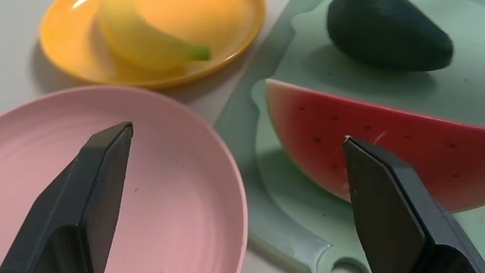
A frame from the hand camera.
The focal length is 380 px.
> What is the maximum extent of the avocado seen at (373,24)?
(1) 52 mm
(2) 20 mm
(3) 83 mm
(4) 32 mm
(3) 83 mm
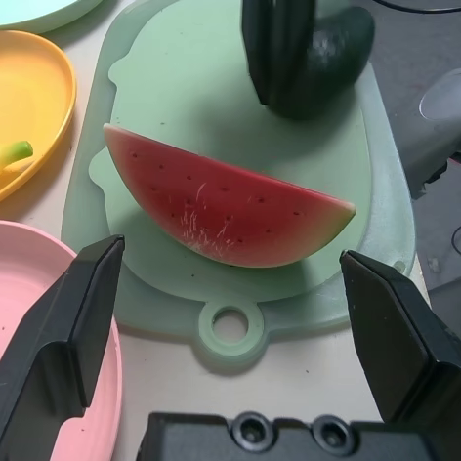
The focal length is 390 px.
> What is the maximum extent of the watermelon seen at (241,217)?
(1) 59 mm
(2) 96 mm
(2) 96 mm
